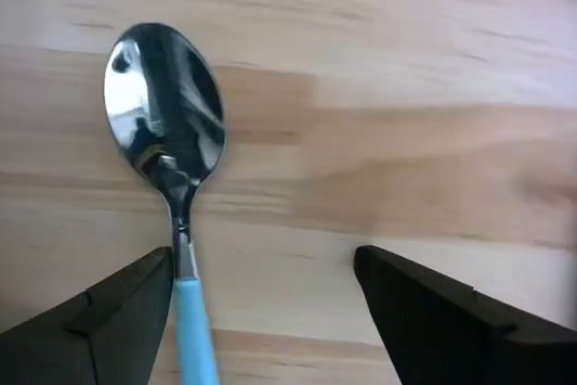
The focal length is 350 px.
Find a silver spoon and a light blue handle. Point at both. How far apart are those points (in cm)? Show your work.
Silver spoon: pixel (164, 108), depth ≈ 8.6 cm
Light blue handle: pixel (195, 346), depth ≈ 11.4 cm
Gap in the image plane ≈ 7.0 cm
Depth gap = 11.4 - 8.6 = 2.8 cm
Total distance = sqrt(gap in the image plane^2 + depth gap^2) = sqrt(7.0^2 + 2.8^2) = 7.5 cm
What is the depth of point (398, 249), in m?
0.105
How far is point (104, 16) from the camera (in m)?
0.083
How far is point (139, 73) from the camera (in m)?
0.083
